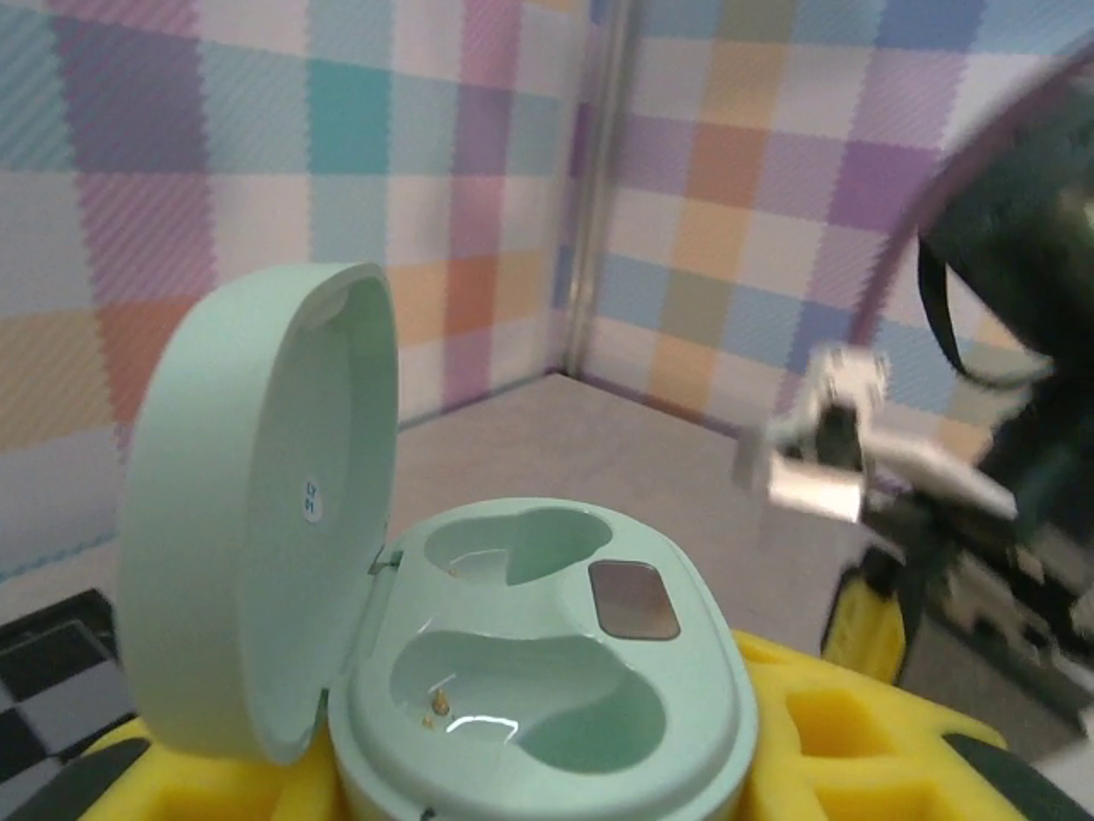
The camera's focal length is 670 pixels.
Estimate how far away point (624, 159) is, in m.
0.869
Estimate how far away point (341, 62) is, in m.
0.549
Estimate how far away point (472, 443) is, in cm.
70.1
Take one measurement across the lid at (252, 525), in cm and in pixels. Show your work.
Actual span ~ 4.2 cm
Endpoints: (224, 755), (285, 268)
Span in the image = sqrt((285 - 224)**2 + (755 - 268)**2) = 491 px
